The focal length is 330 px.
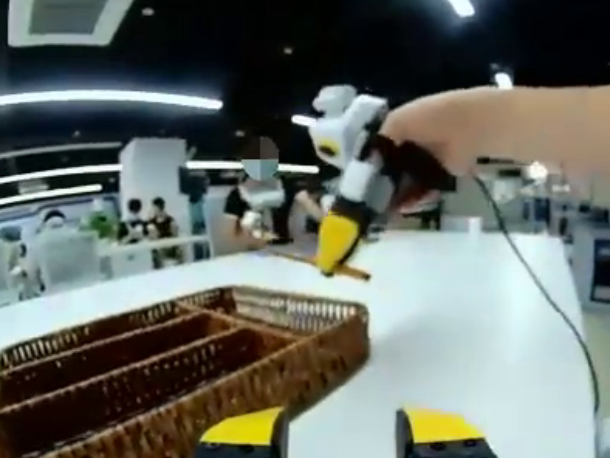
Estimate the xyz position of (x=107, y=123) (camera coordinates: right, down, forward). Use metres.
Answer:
(-2.600, -1.482, 3.608)

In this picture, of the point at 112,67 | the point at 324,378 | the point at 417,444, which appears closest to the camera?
the point at 417,444

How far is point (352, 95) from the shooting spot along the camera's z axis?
30.7 centimetres

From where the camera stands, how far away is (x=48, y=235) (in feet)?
5.25

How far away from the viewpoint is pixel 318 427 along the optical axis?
0.20m

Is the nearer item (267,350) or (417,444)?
(417,444)

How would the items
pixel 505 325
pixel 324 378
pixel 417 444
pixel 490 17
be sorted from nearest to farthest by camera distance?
1. pixel 417 444
2. pixel 324 378
3. pixel 505 325
4. pixel 490 17

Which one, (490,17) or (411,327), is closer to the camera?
(411,327)

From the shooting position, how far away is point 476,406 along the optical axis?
0.629 feet

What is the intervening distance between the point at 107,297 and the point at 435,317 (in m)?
0.69

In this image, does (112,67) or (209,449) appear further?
(112,67)

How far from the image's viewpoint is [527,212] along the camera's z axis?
12.146 feet

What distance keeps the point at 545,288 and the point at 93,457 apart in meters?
0.63

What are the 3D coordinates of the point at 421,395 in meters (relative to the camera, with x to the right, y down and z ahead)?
(0.092, 0.129, 0.221)

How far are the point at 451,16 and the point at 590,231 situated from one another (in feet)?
7.04

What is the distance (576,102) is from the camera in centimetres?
19.1

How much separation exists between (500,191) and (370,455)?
15.451 ft

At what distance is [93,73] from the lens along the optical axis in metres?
2.46

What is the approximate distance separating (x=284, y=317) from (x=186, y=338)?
0.12 m

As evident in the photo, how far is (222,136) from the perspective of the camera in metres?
4.56

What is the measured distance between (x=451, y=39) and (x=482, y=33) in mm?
330

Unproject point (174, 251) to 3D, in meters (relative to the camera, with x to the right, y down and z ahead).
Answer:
(-1.245, 0.185, 2.942)

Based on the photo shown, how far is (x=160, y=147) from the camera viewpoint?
391.6 centimetres
